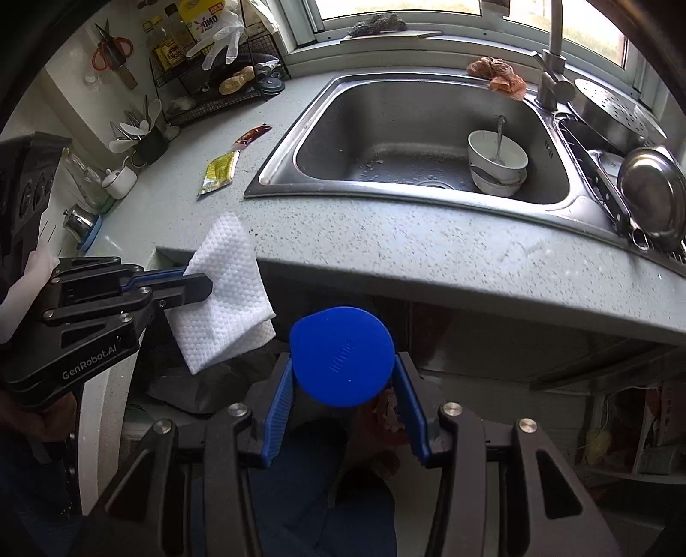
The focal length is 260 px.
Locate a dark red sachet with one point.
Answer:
(253, 135)

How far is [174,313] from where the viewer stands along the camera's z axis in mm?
145

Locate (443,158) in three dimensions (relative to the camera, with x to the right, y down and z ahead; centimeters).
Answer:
(23.2, -31.2, 52.4)

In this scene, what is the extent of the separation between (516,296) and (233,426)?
217mm

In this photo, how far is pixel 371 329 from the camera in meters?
0.108

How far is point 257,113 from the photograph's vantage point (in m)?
0.448

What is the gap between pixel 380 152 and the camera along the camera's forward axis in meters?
0.566

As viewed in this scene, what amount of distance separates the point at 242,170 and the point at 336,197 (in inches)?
7.31

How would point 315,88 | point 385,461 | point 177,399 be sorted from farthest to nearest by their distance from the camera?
point 385,461 > point 177,399 > point 315,88

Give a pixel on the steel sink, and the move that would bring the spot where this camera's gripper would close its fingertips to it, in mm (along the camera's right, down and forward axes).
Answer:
(343, 99), offset (-4, -432, 302)

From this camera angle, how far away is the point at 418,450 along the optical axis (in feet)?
0.214

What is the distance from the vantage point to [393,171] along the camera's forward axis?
53.9 cm

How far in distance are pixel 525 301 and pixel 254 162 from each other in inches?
15.55

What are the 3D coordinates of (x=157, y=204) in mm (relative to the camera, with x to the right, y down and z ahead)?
(-364, -169, 392)

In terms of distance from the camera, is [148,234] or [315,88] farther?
[315,88]

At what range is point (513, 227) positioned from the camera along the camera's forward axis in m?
0.209

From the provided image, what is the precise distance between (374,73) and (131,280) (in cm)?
57.9

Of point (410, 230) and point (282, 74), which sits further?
point (282, 74)

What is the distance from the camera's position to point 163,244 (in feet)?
1.069

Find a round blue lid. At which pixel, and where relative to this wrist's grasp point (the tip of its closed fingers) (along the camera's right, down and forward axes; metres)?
(342, 362), offset (-0.002, -0.007, -0.025)

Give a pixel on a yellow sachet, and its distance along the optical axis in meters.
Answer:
(220,172), 0.355 meters
